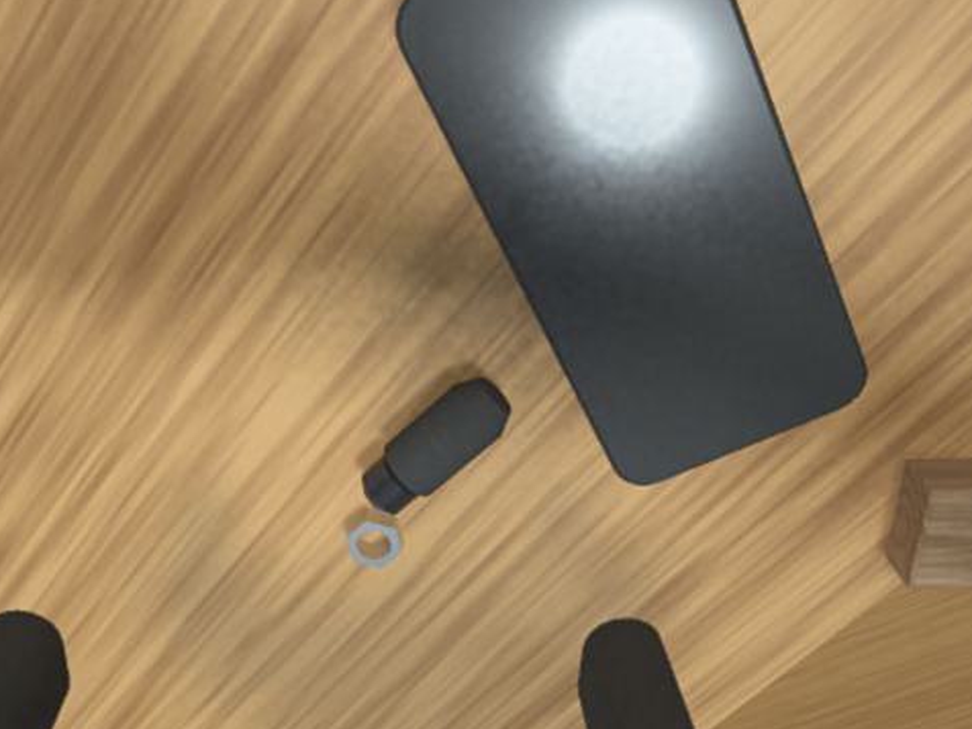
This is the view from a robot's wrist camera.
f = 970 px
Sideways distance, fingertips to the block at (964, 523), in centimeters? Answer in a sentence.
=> Centering the tool tip on the block at (964, 523) calls for a sideways translation of 17.4cm to the right.
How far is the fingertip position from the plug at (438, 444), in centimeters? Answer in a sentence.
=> Distance from the claw tips to the plug at (438, 444) is estimated at 12.1cm.
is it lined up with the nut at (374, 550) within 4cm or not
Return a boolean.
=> False
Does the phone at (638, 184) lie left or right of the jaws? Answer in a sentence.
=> To center on the phone at (638, 184), the arm must translate right.
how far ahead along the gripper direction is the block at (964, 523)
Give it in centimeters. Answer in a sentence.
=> The approach-axis offset between the TCP and the block at (964, 523) is 11.0cm.
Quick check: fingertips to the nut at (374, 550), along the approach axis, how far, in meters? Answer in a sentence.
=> The axial distance from the jaws to the nut at (374, 550) is 0.133m.
